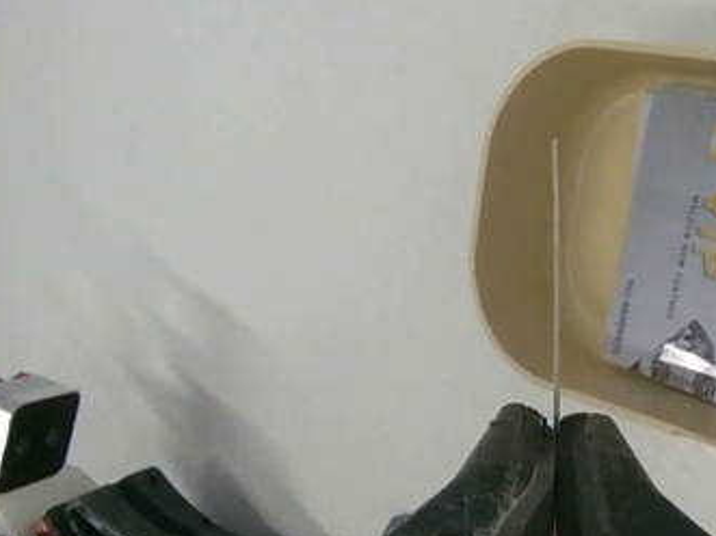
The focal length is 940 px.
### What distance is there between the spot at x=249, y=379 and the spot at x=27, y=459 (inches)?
4 inches.

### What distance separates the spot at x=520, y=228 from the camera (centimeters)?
30 centimeters.

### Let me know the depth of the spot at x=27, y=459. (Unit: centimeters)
44 centimeters.

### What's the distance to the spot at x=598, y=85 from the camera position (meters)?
0.28 meters.

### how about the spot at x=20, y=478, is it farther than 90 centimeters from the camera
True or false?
False.

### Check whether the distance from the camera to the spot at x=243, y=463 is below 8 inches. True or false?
False.

